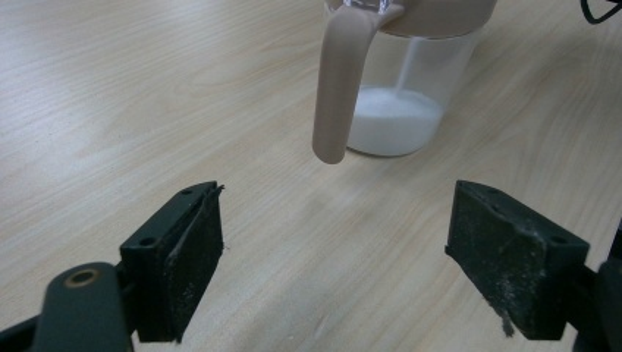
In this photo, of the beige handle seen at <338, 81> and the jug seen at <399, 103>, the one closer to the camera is the beige handle.
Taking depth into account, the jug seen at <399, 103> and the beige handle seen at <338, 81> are 5.1 cm apart.
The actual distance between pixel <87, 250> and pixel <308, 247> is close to 10.1 cm.
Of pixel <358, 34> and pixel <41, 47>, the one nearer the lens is pixel <358, 34>.
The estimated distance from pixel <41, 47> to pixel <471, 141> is 33.2 cm.
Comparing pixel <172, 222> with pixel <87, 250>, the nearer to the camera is pixel <172, 222>.
